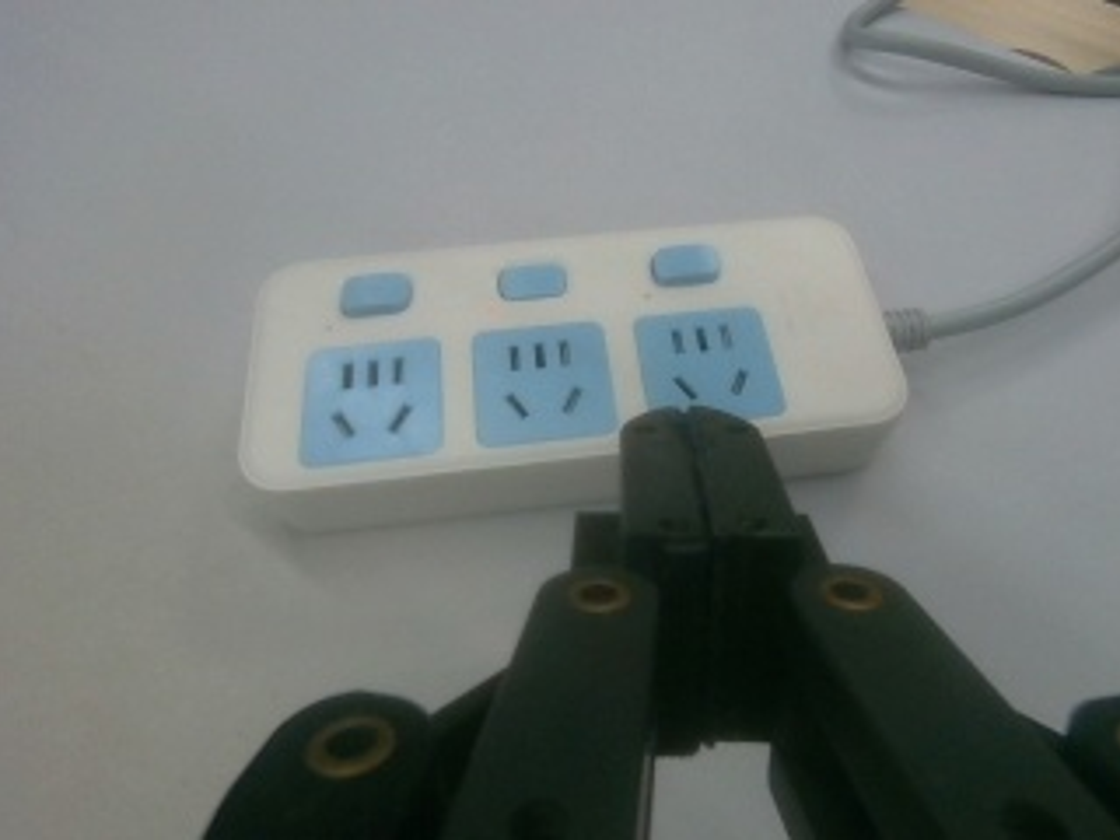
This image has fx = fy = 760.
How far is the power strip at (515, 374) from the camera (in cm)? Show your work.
True size ≈ 16.6 cm
Edges: (245, 404), (888, 334)
Size in the image = √((888 − 245)² + (404 − 334)²) = 647 px
Distance from the camera = focal length × true size ÷ size in the image = 760 × 16.6 ÷ 647 = 19.5 cm
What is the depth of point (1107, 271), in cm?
25.2
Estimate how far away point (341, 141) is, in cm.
27.8
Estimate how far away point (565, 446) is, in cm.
18.3
